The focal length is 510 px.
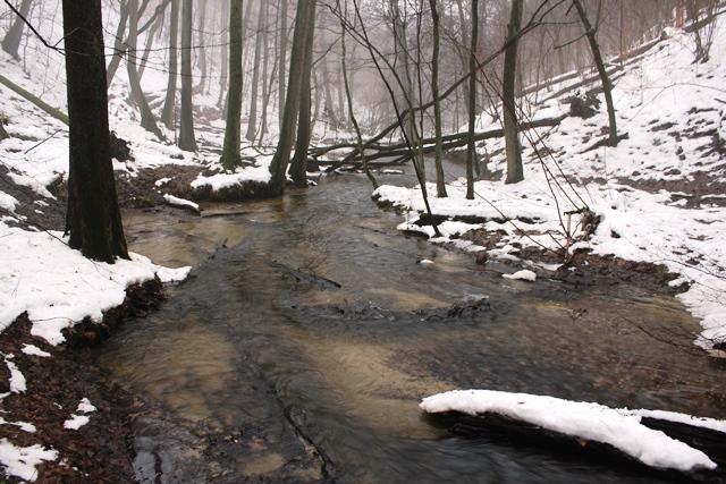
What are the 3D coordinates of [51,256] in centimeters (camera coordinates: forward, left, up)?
(521, 321, -15)

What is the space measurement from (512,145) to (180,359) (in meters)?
10.6

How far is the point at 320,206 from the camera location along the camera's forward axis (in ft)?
41.5

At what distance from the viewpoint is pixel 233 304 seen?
598cm

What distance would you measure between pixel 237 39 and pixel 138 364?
1104 centimetres

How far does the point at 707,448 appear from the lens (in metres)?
2.92

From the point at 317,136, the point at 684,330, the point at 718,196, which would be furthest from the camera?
the point at 317,136

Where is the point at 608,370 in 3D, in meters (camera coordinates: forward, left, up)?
(4.59, -2.23, -1.16)

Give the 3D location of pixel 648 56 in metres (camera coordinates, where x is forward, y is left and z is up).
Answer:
(18.69, -10.53, 6.86)

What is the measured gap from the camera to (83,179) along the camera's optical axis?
5.41 metres

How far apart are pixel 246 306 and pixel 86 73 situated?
9.82ft

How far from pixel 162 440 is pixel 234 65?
12.2 meters

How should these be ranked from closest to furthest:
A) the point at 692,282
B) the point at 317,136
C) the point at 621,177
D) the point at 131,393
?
1. the point at 131,393
2. the point at 692,282
3. the point at 621,177
4. the point at 317,136

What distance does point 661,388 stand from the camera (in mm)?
4262

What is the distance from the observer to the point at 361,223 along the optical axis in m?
11.0

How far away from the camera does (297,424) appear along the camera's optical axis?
3.63 meters

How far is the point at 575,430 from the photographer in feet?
10.5

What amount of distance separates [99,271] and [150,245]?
118 inches

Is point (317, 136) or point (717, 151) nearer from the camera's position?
point (717, 151)

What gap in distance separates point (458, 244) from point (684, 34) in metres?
14.5

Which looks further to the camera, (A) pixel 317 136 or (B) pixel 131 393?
(A) pixel 317 136

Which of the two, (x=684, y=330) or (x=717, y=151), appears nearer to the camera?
(x=684, y=330)

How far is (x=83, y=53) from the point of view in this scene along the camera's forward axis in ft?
15.6
